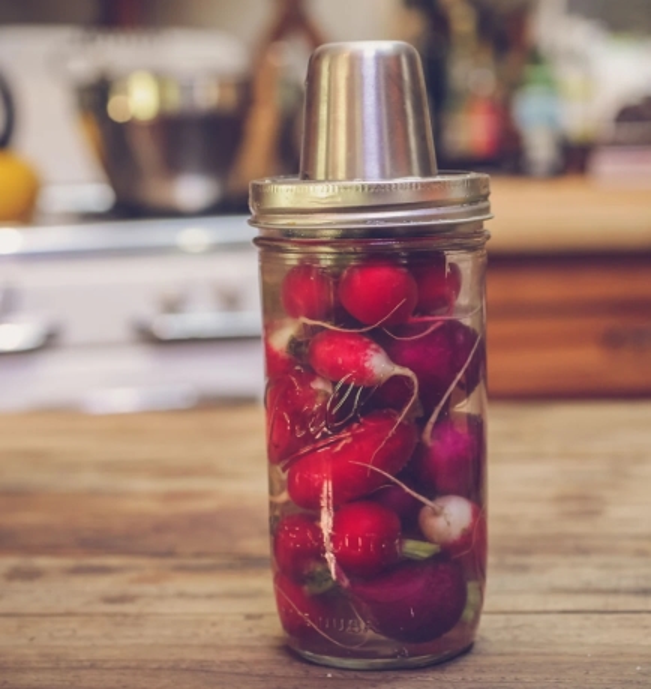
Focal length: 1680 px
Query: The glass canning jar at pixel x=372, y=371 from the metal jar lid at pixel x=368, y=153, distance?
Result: About 8.3 cm, straight-line.
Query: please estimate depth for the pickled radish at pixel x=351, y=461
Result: About 60.5 cm from the camera.
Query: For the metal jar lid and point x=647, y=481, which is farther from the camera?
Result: Point x=647, y=481 lies farther out.
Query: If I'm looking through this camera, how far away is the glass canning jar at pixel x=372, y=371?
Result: Estimated at 59.4 cm.
